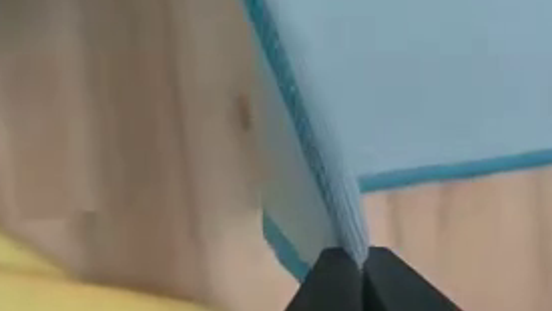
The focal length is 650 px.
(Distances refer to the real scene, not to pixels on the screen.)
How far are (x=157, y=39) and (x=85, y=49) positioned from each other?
0.086 ft

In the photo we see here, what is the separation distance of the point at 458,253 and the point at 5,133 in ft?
0.597

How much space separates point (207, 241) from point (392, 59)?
0.105 m

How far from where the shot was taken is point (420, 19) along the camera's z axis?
10.65 inches

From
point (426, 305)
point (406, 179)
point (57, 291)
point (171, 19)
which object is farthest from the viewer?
point (406, 179)

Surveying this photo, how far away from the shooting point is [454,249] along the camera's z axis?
0.269m

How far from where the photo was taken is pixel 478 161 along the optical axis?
27.4 centimetres

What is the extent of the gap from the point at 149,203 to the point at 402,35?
123 millimetres

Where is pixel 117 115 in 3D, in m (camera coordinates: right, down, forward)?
(-0.057, -0.015, 0.237)

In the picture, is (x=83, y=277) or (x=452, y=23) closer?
(x=83, y=277)

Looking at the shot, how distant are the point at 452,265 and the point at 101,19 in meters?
0.169

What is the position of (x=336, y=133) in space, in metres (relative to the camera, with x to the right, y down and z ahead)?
(0.024, -0.009, 0.260)

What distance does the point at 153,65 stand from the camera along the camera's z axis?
0.242 metres

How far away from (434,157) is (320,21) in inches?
2.88

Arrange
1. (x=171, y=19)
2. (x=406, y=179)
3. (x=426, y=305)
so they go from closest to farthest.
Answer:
(x=426, y=305), (x=171, y=19), (x=406, y=179)

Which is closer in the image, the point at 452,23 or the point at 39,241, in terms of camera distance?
the point at 39,241

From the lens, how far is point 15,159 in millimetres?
228

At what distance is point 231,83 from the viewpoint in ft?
0.817

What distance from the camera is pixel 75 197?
232 millimetres

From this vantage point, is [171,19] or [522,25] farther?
[522,25]

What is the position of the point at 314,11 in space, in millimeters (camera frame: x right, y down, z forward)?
(15, -57, 259)

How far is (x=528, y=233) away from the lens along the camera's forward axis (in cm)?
27.8

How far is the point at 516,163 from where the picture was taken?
0.916ft
